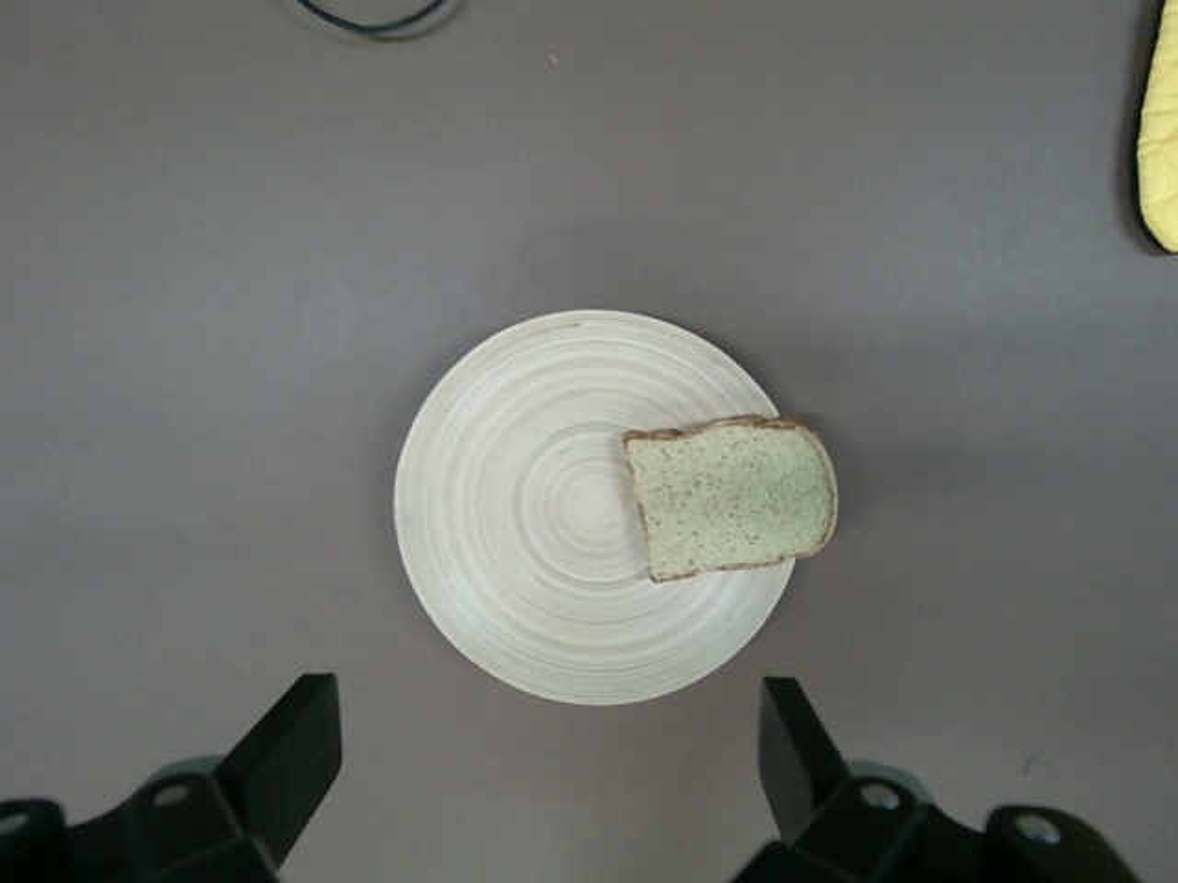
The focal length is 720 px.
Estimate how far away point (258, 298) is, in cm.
54.8
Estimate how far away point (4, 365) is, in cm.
55.9
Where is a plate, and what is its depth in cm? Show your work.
Position in the image: (512, 497)
Edges: (569, 314), (611, 703)
Span in the image = √((611 - 569)² + (703 - 314)²) = 391 px
Physical span ≈ 30.2 cm
Depth = focal length · physical span / span in the image = 720 · 30.2 / 391 = 55.6 cm
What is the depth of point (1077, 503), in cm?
55.8
